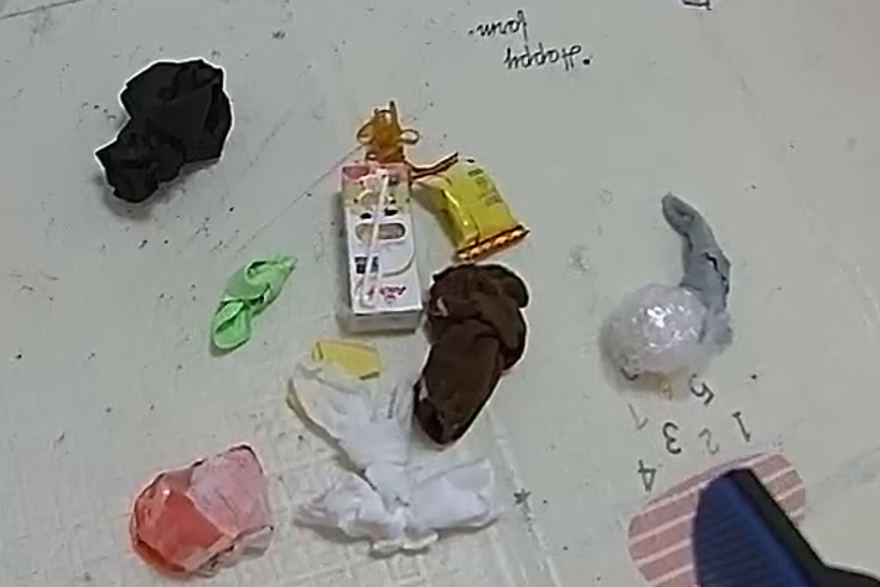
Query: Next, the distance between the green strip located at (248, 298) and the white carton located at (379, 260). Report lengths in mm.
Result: 95 millimetres.
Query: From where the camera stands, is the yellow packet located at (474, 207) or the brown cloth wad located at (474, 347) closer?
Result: The brown cloth wad.
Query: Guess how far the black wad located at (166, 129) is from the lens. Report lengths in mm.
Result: 641 millimetres.
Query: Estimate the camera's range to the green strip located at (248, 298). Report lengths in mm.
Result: 630 millimetres.
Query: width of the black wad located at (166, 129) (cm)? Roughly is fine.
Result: 11 centimetres.
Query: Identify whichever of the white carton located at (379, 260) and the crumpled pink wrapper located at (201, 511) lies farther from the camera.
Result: The white carton.
